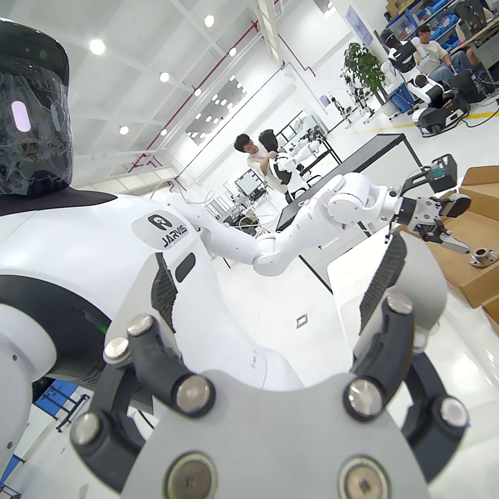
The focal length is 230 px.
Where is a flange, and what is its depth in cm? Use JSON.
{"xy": [482, 257], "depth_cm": 47.5}
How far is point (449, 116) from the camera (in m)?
3.065
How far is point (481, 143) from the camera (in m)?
2.221
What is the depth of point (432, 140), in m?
3.172
